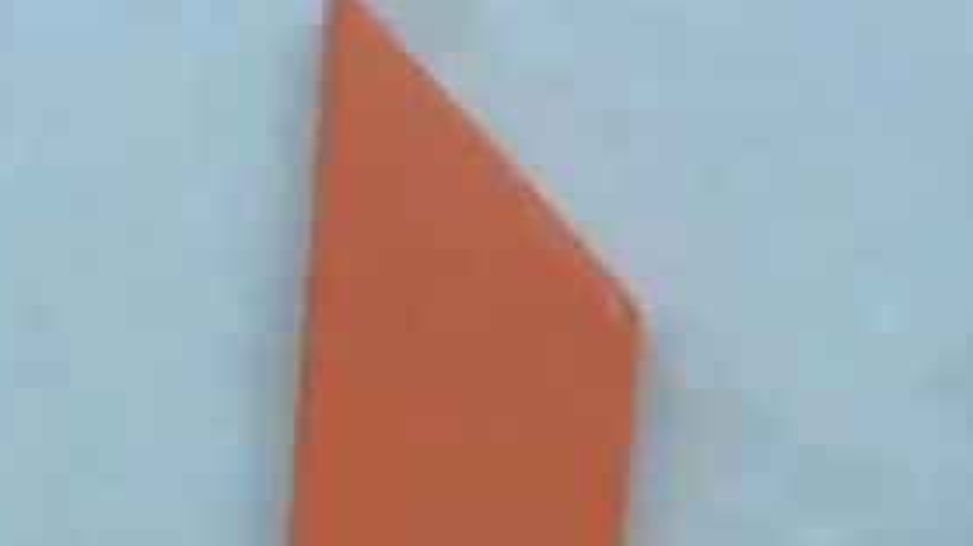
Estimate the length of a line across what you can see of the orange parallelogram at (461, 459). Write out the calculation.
Physical size ≈ 2.7 cm
Endpoints: (296, 449), (631, 470)
Size in pixels = √((631 - 296)² + (470 - 449)²) = 336 px
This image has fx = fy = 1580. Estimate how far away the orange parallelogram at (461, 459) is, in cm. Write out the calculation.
Depth = focal length × physical size / size in pixels = 1580 × 2.7 / 336 = 12.7 cm
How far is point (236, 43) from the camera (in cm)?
13.0
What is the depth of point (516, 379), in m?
0.124
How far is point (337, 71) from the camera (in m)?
0.127
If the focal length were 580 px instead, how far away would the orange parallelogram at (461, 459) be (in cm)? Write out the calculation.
Depth = focal length × physical size / size in pixels = 580 × 2.7 / 336 = 4.7 cm
